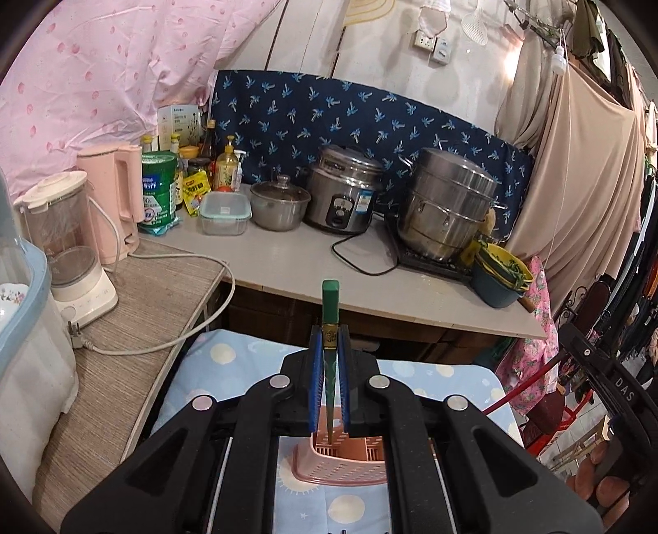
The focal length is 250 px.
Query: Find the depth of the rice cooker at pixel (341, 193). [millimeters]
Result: It's about 729 mm away.
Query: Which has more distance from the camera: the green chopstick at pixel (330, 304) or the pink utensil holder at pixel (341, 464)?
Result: The pink utensil holder is the more distant one.
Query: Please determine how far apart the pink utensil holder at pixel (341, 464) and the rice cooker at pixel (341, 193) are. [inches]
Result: About 26.6 in.
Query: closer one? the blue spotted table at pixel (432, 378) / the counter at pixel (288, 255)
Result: The blue spotted table, I think.
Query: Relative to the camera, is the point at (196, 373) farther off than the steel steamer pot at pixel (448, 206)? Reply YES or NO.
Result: NO
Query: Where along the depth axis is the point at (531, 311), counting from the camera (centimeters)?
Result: Around 74.3 cm.
